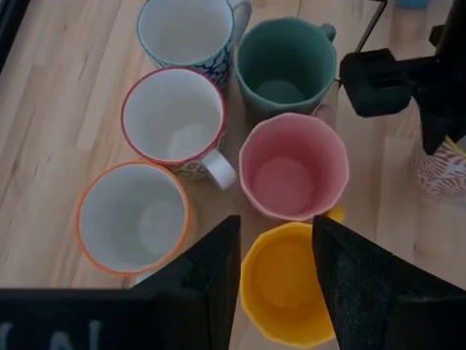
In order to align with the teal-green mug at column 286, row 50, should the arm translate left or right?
Confirmed: right.
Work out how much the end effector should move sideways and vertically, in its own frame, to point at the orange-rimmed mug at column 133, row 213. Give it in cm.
The gripper should go 12.4 cm left and 7.7 cm down.
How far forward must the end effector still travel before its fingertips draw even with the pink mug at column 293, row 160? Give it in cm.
Estimated 23.9 cm.
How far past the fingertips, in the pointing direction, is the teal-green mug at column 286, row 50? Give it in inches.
About 9.5 in, forward only.
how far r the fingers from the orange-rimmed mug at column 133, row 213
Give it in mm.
Something like 224 mm.
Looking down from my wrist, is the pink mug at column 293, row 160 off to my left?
No
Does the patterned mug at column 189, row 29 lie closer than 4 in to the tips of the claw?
No
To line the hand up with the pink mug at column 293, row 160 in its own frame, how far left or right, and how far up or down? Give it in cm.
The sideways and vertical offset from the gripper's axis to the pink mug at column 293, row 160 is 3.3 cm right and 4.6 cm down.
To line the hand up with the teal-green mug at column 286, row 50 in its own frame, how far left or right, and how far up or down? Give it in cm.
In the gripper's own frame, pointing the fingers straight at the teal-green mug at column 286, row 50 calls for a shift of 2.2 cm right and 6.9 cm up.
